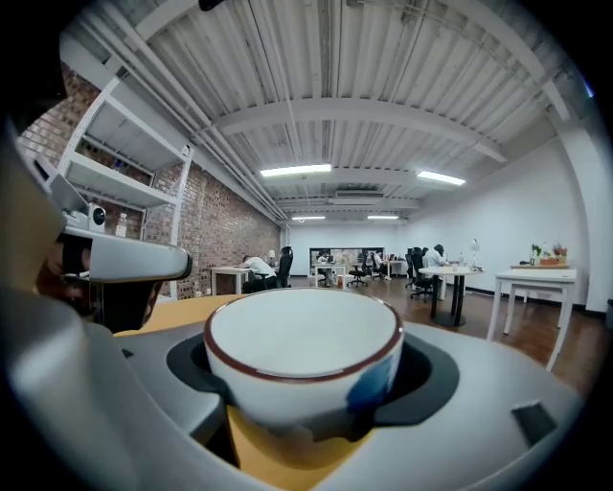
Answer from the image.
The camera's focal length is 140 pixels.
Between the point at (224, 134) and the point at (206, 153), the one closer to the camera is the point at (224, 134).
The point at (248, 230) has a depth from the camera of 334 cm.
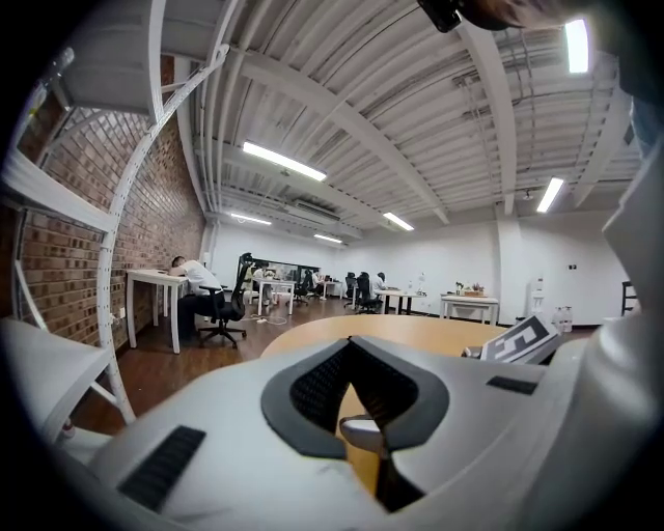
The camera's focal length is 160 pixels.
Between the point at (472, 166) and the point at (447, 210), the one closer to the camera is the point at (472, 166).
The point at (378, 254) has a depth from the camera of 495 cm.
